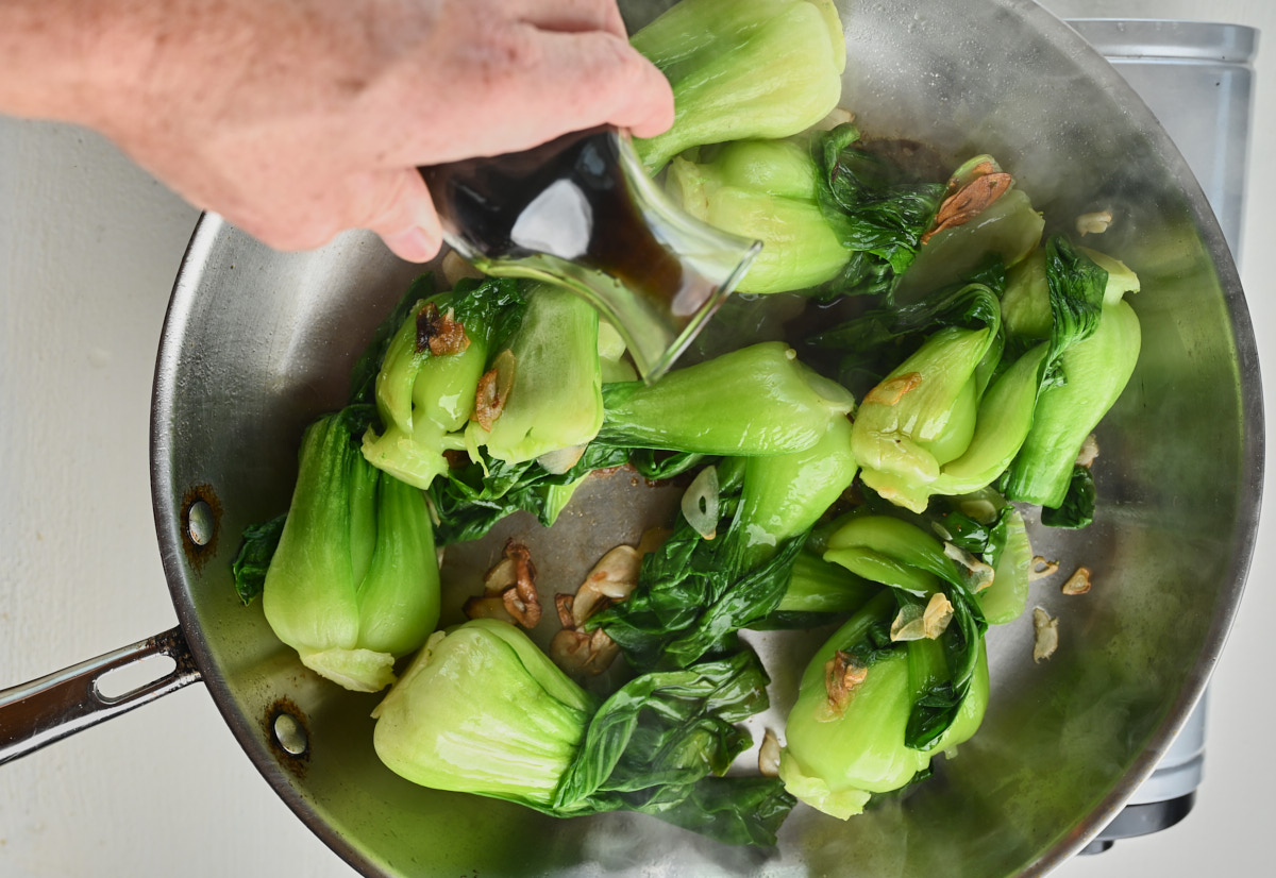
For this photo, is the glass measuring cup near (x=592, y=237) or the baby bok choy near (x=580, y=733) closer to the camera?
The glass measuring cup.
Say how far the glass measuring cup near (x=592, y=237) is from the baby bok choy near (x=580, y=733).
Approximately 6.2 in.
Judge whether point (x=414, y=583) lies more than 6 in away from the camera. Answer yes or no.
Yes.
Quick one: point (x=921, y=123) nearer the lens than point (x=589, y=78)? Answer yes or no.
No.
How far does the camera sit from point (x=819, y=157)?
Approximately 11.5 in.
